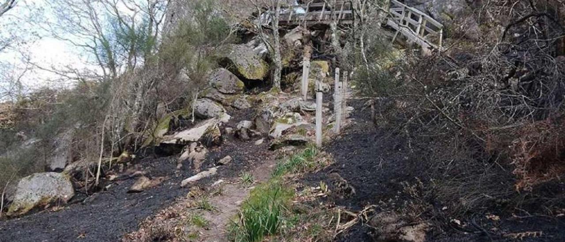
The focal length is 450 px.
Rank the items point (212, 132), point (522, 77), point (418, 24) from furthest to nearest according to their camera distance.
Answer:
point (418, 24) > point (212, 132) > point (522, 77)

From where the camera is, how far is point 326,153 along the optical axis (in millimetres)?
7672

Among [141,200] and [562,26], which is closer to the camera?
[562,26]

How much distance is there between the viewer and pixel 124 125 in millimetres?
10852

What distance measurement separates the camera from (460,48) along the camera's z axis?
178 inches

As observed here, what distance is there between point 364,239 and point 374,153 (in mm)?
2742

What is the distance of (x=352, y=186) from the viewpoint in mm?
5289

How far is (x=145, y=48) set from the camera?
414 inches

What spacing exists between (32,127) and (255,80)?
6.66 m

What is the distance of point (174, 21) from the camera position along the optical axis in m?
12.5

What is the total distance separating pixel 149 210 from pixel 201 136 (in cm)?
381

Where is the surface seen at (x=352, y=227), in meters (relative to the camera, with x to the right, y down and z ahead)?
(0.67, 1.02, 4.30)

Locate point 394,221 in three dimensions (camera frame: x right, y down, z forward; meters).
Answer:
(0.94, 0.84, 3.76)

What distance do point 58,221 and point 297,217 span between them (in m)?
4.67

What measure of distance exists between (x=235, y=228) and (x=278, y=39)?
959 centimetres

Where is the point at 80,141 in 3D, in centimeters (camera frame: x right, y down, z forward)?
(-453, 45, 1002)

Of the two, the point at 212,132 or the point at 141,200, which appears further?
the point at 212,132

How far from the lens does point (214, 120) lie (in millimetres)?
11328

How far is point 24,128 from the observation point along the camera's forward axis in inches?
461

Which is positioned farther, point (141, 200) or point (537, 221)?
point (141, 200)

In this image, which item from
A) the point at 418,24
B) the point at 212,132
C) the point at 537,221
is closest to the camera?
the point at 537,221

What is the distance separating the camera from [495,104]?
142 inches

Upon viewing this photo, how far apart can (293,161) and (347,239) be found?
3.31 meters
